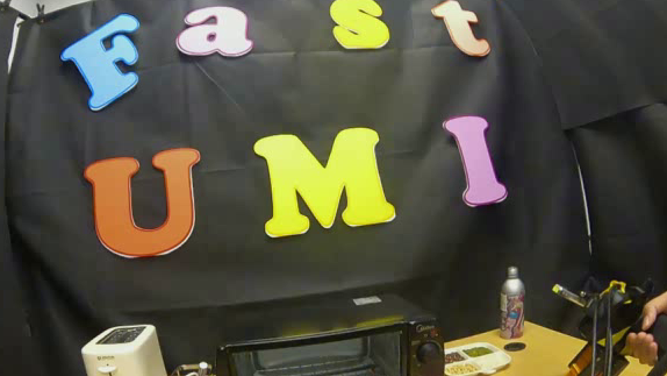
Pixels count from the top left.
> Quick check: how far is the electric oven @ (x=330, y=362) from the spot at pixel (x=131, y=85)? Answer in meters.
0.96 m.
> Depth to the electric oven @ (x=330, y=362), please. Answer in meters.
0.64 m.
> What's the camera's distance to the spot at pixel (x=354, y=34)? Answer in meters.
1.11 m.
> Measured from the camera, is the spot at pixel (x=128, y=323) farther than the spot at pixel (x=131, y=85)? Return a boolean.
False
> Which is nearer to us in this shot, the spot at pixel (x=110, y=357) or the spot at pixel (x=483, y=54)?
The spot at pixel (x=110, y=357).
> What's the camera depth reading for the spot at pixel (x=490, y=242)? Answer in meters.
0.99 m.
